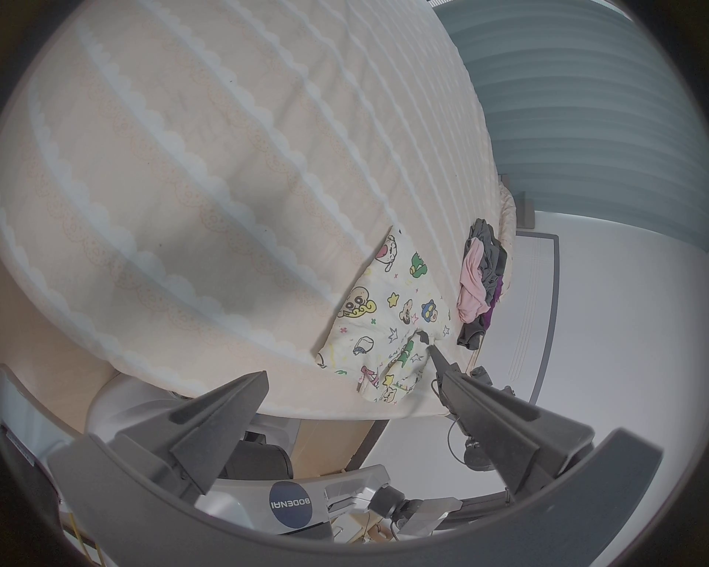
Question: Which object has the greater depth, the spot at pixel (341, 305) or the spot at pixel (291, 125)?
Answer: The spot at pixel (341, 305)

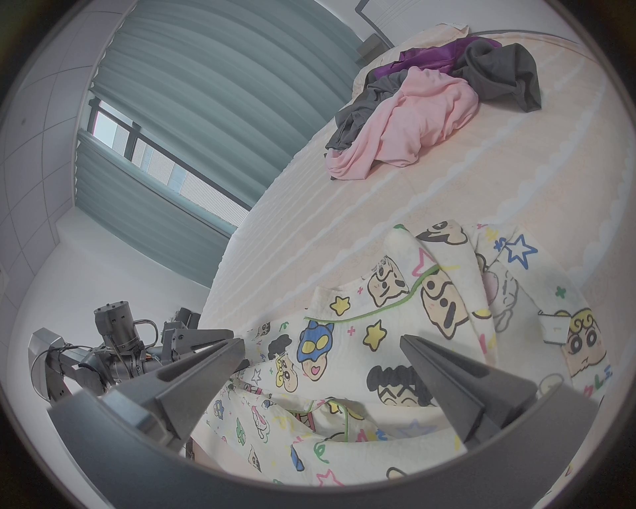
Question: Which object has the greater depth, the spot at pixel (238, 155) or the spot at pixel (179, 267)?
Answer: The spot at pixel (179, 267)

